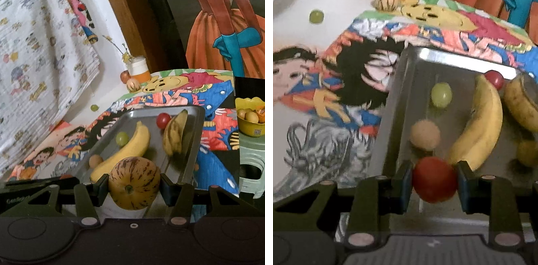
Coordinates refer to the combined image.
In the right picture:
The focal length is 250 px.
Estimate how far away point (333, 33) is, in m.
0.362
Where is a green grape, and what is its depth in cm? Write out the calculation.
Pixel: (441, 93)
Opposite edges: (441, 82), (441, 108)
Span in the image = 108 - 82 = 26 px
Real span ≈ 2.9 cm
Distance = focal length · real span / span in the image = 250 · 2.9 / 26 = 27.9 cm
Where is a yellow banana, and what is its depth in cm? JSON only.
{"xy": [482, 122], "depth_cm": 22.9}
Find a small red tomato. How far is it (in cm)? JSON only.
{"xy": [433, 179], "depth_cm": 13.2}
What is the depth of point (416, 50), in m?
0.353
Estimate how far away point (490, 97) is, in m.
0.259
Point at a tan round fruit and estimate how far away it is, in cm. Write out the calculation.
Pixel: (425, 135)
Opposite edges: (422, 150), (428, 119)
Span in the image = √((428 - 422)² + (150 - 119)²) = 32 px
Real span ≈ 2.8 cm
Distance = focal length · real span / span in the image = 250 · 2.8 / 32 = 21.9 cm
